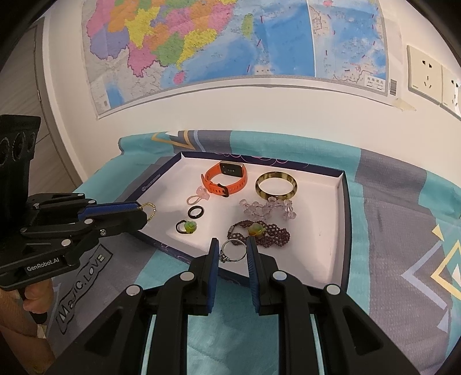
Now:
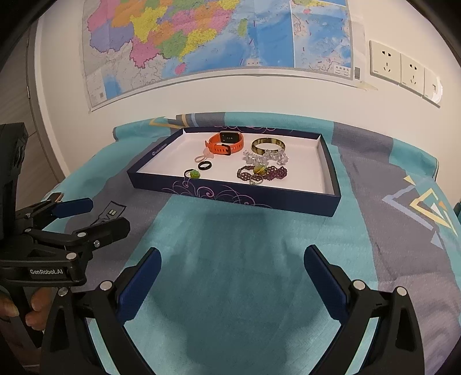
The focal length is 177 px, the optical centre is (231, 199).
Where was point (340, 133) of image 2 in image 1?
[367, 165]
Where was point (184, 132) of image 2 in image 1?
[183, 156]
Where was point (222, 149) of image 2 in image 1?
[218, 190]
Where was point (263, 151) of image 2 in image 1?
[267, 196]
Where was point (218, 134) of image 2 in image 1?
[218, 165]
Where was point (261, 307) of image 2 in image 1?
out of view
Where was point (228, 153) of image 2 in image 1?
[226, 194]
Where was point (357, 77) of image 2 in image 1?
[393, 92]
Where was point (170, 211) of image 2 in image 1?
[151, 274]
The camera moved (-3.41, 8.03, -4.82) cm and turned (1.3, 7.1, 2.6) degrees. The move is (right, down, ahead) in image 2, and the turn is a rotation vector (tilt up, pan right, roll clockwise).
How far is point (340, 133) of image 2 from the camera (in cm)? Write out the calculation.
Match in image 1: (367, 165)
Lens distortion: too large to triangulate
Depth by eye: about 32.1 cm
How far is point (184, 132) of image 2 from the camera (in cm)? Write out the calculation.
Match in image 1: (183, 156)
Lens distortion: too large to triangulate
Depth by eye: about 37.3 cm
